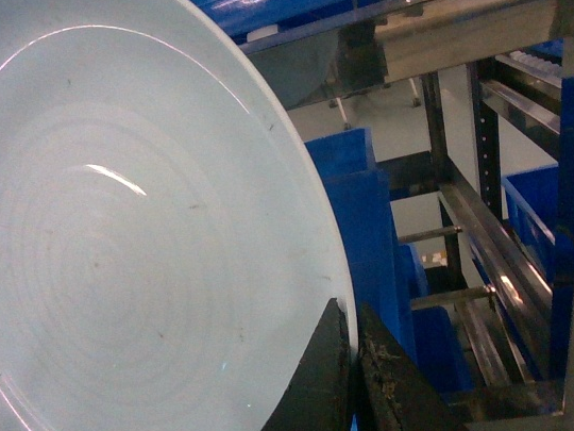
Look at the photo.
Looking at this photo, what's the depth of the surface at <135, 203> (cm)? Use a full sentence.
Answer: From the lens, the surface at <135, 203> is about 12.4 cm away.
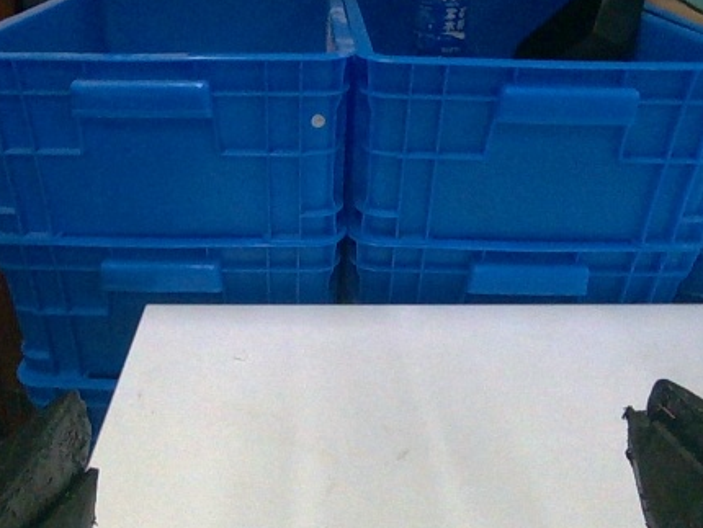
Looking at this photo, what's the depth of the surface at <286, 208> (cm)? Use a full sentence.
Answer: From the lens, the surface at <286, 208> is about 55.3 cm away.
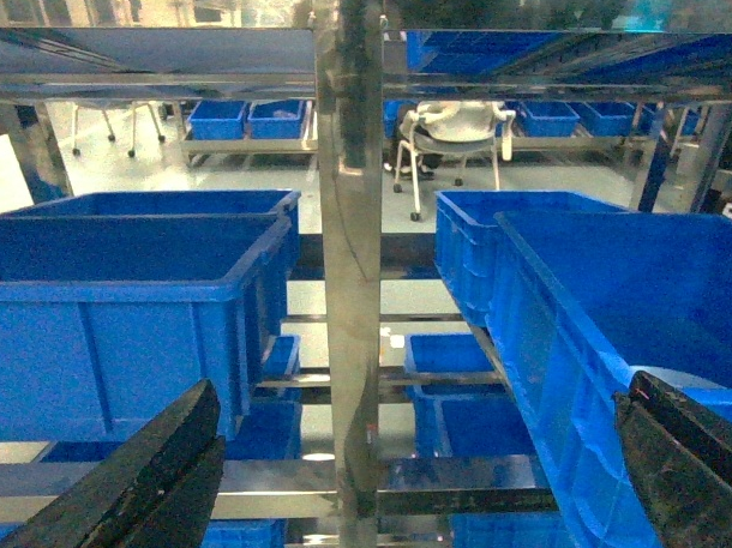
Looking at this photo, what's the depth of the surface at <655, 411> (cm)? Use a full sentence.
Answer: From the lens, the surface at <655, 411> is about 9.1 cm away.
